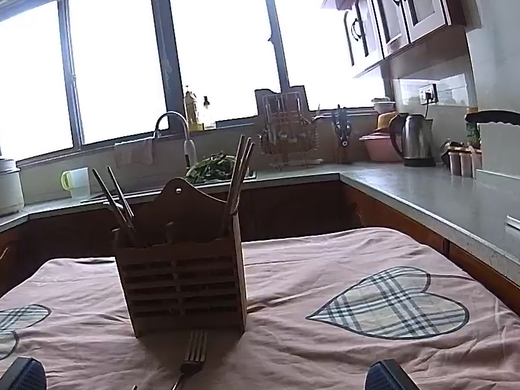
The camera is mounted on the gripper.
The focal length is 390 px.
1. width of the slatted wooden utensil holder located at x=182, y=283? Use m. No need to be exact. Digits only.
0.15
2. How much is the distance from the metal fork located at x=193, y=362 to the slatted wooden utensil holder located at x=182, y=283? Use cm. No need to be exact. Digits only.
10
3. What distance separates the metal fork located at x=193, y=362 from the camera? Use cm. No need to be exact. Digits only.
40
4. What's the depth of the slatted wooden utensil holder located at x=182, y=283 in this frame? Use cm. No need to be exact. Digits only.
45
